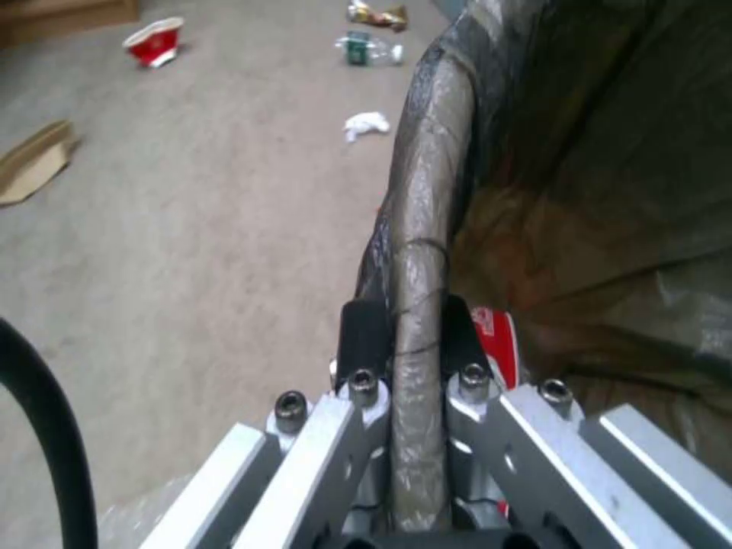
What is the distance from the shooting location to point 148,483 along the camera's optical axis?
1.562 feet

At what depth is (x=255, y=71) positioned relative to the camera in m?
1.016

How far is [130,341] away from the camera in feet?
1.924

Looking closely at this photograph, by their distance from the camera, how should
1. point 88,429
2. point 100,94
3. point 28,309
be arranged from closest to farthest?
point 88,429 → point 28,309 → point 100,94

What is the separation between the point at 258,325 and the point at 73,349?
28.9 centimetres

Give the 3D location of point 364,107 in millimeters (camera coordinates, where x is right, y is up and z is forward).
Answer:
(-2, 312, 906)

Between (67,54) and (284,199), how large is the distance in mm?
885

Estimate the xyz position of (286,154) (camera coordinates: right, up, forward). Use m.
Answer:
(-0.175, 0.205, 0.823)

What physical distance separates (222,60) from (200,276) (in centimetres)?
62.6

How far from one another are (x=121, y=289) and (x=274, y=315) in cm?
27.7

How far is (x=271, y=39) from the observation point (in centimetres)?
111.3

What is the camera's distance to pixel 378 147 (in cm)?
83.1

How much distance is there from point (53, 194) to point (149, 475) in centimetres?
57.1

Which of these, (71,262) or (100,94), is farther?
(100,94)

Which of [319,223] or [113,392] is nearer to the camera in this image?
[113,392]

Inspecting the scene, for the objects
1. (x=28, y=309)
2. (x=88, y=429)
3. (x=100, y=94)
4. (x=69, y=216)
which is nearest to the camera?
(x=88, y=429)

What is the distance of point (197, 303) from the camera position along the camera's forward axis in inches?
24.50

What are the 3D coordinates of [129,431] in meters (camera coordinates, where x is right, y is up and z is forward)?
(-0.330, -0.161, 0.514)

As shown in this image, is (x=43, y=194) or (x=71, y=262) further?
(x=43, y=194)

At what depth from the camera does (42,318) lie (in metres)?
0.614

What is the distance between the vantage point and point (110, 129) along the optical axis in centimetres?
89.1

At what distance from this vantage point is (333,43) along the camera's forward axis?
1.088m
